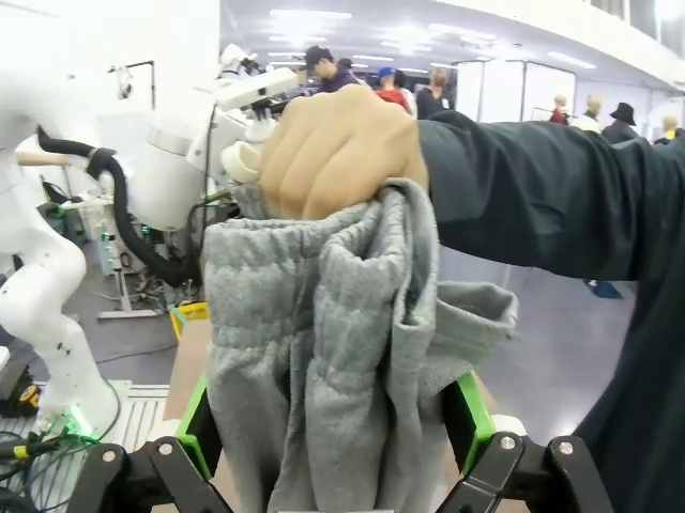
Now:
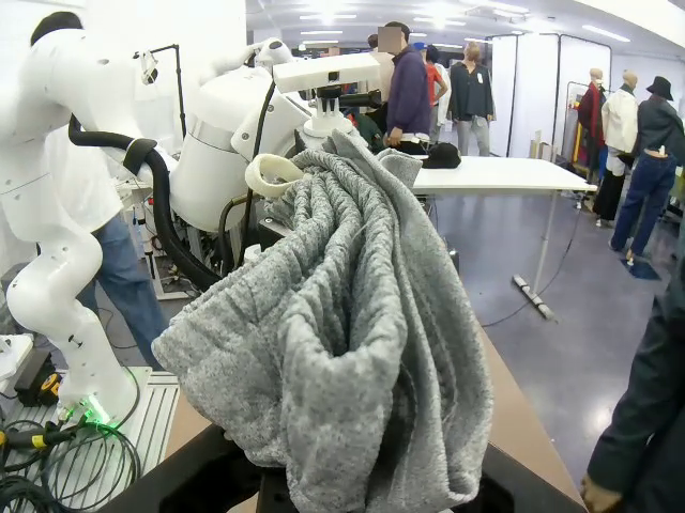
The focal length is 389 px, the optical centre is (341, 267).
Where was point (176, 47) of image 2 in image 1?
[151, 63]
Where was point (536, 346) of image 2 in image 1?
[501, 364]
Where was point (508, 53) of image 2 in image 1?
[474, 79]
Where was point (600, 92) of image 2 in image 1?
[564, 118]
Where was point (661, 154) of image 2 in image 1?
hidden
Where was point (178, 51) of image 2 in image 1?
[153, 68]
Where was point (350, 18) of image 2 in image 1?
[321, 41]
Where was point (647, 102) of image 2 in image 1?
[610, 127]
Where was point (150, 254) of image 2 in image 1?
[119, 271]
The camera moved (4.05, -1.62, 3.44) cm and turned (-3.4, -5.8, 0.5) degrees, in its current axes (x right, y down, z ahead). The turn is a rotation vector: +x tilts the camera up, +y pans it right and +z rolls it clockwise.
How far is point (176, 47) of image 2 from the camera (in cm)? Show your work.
In image 1: (151, 63)
Lens distortion: too large to triangulate
Depth ≈ 194.2 cm
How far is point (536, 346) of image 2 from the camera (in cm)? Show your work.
In image 1: (501, 364)
Lens distortion: too large to triangulate
Depth ≈ 187.5 cm
